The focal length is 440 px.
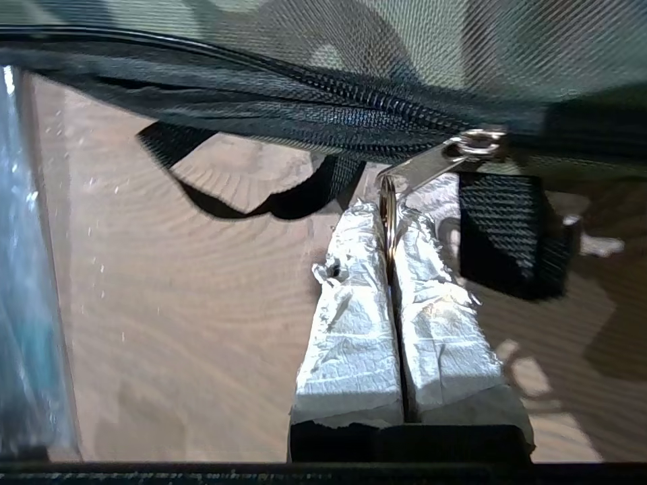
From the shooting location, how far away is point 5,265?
17.85 inches

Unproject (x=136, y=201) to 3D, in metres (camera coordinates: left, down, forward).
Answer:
(0.172, -0.037, 0.410)

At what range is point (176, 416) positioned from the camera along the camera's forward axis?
1.405 feet

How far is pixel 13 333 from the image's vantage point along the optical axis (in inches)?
18.42

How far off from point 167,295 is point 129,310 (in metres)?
0.060

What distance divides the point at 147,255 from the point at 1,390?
0.797 feet

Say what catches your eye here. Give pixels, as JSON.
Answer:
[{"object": "zip", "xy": [345, 117]}]

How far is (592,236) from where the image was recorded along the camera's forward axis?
23.0 centimetres

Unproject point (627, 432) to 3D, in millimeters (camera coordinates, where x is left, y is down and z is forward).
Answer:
(-173, 108, 235)

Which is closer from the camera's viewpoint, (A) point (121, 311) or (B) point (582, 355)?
(B) point (582, 355)

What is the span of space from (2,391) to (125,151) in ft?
0.989

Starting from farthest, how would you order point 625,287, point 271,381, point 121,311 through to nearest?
point 121,311 → point 271,381 → point 625,287

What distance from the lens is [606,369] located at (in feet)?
0.773

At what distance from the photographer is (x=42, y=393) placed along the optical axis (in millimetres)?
490

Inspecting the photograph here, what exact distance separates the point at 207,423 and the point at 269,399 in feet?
0.275

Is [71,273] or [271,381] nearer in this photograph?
[271,381]

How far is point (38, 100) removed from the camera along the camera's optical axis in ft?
1.426

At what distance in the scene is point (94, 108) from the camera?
1.373 feet
